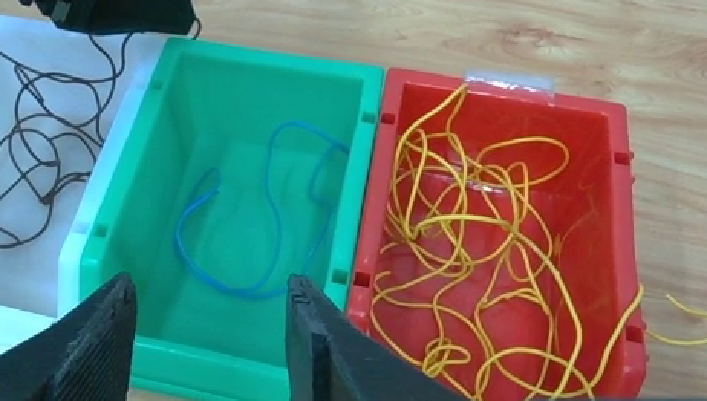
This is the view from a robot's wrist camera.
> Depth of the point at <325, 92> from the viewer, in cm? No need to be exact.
Roughly 36 centimetres
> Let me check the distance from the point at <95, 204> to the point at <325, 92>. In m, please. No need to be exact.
Roughly 0.14 metres
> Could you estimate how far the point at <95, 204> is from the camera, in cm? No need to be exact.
Roughly 30 centimetres
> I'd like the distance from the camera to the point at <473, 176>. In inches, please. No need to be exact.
Roughly 15 inches
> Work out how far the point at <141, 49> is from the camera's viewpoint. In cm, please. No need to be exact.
Roughly 35 centimetres
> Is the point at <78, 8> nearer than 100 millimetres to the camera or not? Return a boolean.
False
